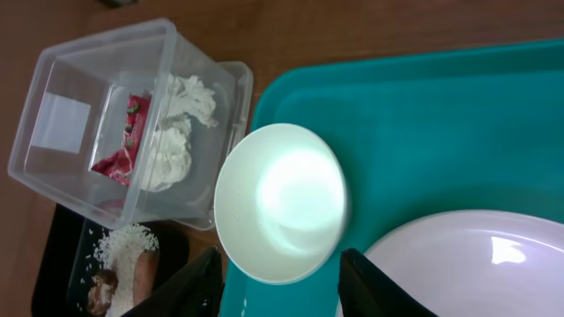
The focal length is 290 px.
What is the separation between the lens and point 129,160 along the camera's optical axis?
367mm

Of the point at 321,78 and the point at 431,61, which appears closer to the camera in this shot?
the point at 431,61

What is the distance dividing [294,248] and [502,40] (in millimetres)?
223

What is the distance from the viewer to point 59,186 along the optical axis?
356 mm

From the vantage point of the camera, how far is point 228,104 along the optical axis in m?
0.326

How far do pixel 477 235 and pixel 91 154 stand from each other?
529mm

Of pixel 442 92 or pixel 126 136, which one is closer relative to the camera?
pixel 442 92

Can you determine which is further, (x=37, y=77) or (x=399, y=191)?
(x=37, y=77)

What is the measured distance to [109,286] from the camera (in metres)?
0.358

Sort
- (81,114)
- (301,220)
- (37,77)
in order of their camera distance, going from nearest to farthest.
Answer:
(301,220)
(37,77)
(81,114)

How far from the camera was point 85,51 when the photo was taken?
0.343 meters

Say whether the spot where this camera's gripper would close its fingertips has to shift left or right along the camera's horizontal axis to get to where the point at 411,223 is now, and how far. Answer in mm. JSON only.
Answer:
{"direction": "right", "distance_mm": 90}

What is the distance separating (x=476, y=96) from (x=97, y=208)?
13.10 inches

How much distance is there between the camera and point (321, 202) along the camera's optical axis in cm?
24.7

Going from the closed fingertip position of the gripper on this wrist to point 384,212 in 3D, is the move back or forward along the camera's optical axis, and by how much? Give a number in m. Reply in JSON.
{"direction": "forward", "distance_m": 0.126}

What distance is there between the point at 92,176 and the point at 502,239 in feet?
1.737

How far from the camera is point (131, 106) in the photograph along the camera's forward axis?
0.325 meters

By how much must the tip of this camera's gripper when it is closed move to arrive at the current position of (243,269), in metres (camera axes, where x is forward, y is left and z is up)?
(0.124, 0.027, -0.051)

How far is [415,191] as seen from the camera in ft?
0.695

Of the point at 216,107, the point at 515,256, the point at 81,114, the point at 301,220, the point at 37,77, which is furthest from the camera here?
the point at 81,114

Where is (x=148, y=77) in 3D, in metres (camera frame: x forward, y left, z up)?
(0.390, 0.179, 0.109)

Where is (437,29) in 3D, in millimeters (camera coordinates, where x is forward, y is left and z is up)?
(227, -127, 102)

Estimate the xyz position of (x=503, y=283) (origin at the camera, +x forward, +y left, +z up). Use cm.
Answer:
(17.4, -13.8, -7.8)

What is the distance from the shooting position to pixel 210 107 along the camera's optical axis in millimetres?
327

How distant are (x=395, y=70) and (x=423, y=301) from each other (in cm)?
17.2

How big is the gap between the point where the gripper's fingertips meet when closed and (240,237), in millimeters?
159

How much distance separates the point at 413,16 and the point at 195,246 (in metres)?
0.314
